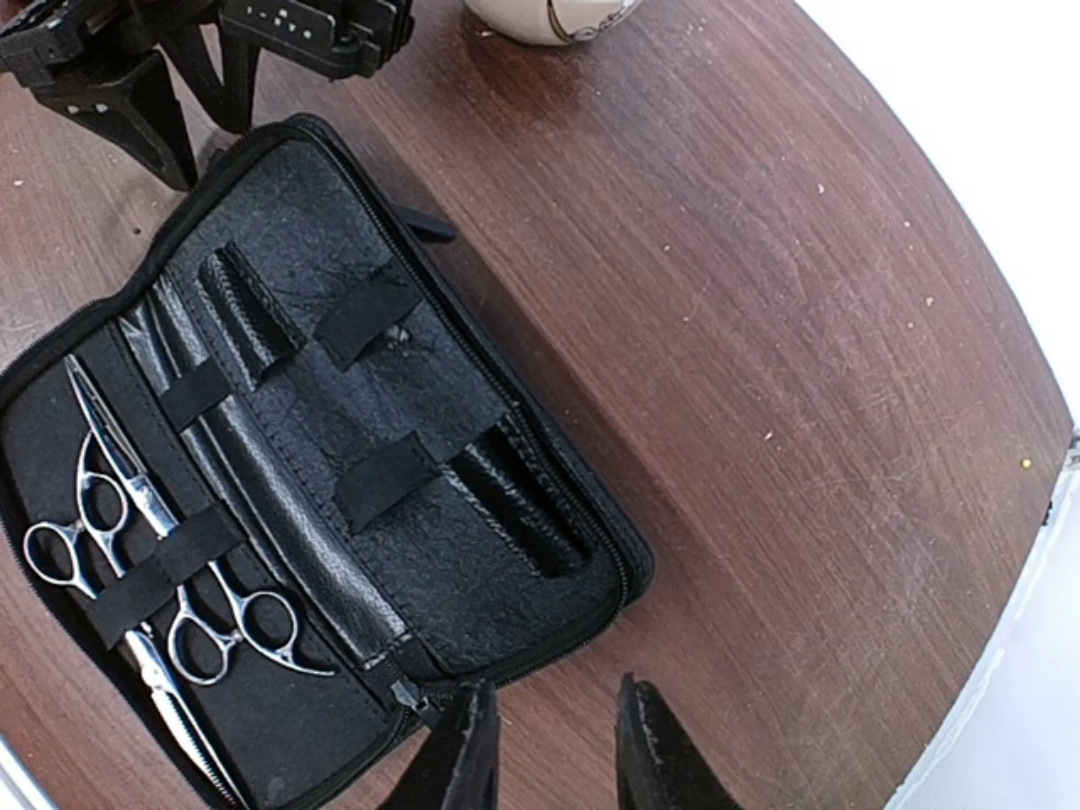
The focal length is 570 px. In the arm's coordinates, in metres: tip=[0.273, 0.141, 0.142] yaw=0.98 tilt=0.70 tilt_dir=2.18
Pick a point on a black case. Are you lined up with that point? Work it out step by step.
Black case: pixel (309, 395)
Spot straight below the gripper: (469, 621)
Offset right in the image ≈ -0.059 m
Offset up in the image ≈ 0.079 m
Image right, in the arm's axes = (cos(yaw), sin(yaw)) = (cos(0.98), sin(0.98)) = (0.557, 0.830)
Image up, in the arm's axes = (-sin(yaw), cos(yaw)) = (-0.830, 0.557)
Move = offset right × image right + offset up × image up = -0.059 × (0.557, 0.830) + 0.079 × (-0.830, 0.557) = (-0.098, -0.005) m
New position = tip + move = (0.273, 0.141) + (-0.098, -0.005) = (0.175, 0.136) m
Distance to move = √((-0.098)² + (-0.005)²) = 0.098 m
Lined up (within 0.02 m)? 0.098 ≥ 0.02, so no
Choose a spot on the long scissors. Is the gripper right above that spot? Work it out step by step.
Long scissors: pixel (132, 485)
Spot straight below the gripper: (469, 621)
Offset right in the image ≈ -0.133 m
Offset up in the image ≈ 0.044 m
Image right, in the arm's axes = (cos(yaw), sin(yaw)) = (cos(0.98), sin(0.98)) = (0.557, 0.830)
Image up, in the arm's axes = (-sin(yaw), cos(yaw)) = (-0.830, 0.557)
Move = offset right × image right + offset up × image up = -0.133 × (0.557, 0.830) + 0.044 × (-0.830, 0.557) = (-0.111, -0.086) m
New position = tip + move = (0.273, 0.141) + (-0.111, -0.086) = (0.162, 0.055) m
Distance to move = √((-0.111)² + (-0.086)²) = 0.140 m
Lined up (within 0.02 m)? 0.140 ≥ 0.02, so no
